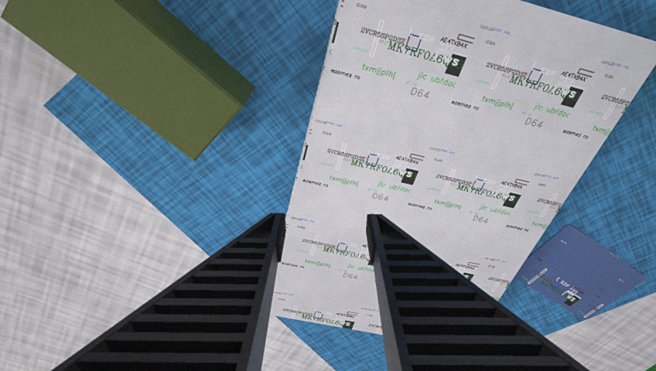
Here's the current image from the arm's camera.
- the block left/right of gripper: left
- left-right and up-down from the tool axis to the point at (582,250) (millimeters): 175 to the right / 104 down
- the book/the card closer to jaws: book
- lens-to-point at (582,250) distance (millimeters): 263
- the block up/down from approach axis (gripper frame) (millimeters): 28 up
